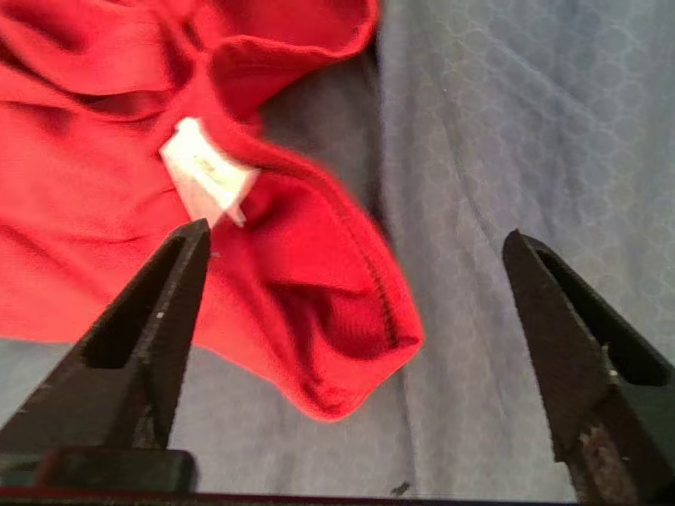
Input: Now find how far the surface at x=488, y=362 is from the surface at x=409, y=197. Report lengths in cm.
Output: 6.6 cm
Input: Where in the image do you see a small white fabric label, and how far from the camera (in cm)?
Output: x=204, y=176, 14.0 cm
